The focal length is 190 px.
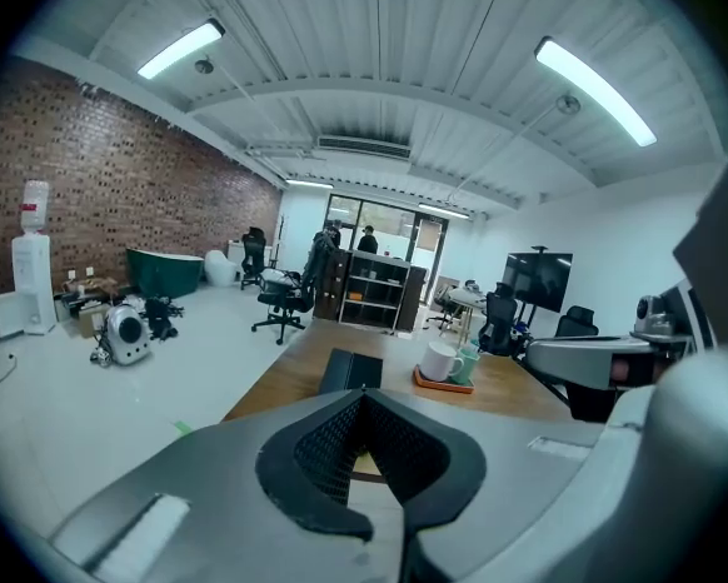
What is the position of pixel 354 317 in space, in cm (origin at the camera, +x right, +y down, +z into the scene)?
(-12.8, 35.5, 258.0)

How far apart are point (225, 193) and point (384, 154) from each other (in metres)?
2.929

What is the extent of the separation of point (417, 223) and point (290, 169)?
3.455 metres

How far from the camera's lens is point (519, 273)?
225.2cm

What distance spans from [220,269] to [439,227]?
4961 mm

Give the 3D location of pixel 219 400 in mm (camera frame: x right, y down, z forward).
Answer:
(-860, 663, 869)

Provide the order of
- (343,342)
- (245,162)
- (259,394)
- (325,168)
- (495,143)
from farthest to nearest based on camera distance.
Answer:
1. (325,168)
2. (245,162)
3. (495,143)
4. (343,342)
5. (259,394)

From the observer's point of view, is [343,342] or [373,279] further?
[373,279]

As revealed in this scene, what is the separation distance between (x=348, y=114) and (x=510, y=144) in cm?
203.2

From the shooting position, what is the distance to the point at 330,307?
2.121m

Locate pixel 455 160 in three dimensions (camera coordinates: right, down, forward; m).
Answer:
(1.399, -1.968, 2.357)

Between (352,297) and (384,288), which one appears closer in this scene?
(352,297)

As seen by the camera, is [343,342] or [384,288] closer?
[343,342]

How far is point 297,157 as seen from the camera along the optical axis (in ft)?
9.392

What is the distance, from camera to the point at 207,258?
268.1cm

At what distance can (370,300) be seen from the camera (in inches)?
95.89

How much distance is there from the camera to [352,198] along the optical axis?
4620 mm

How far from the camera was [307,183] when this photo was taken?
3.927 metres

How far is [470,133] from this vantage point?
5.503ft

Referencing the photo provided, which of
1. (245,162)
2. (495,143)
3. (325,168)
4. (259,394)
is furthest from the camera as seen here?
(325,168)

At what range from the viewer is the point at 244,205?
343.5 centimetres

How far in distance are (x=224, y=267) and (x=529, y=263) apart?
4735 mm

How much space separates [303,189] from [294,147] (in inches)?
78.66
